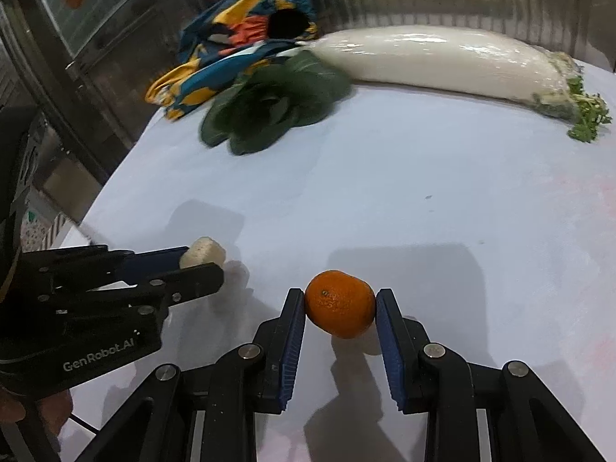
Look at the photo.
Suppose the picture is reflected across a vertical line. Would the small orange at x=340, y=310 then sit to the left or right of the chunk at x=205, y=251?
Left.
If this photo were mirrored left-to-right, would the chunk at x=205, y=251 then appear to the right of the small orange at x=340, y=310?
Yes.
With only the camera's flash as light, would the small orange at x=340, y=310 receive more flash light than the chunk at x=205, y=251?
Yes.
